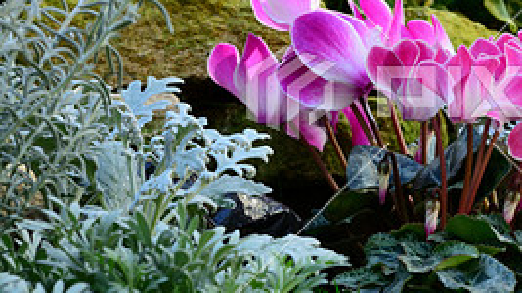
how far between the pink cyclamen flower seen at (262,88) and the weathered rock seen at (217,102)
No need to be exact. around 28cm
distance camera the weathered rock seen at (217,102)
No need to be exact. around 129cm
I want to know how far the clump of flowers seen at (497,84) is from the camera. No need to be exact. around 98cm
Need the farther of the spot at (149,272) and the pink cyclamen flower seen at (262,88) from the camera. the pink cyclamen flower seen at (262,88)
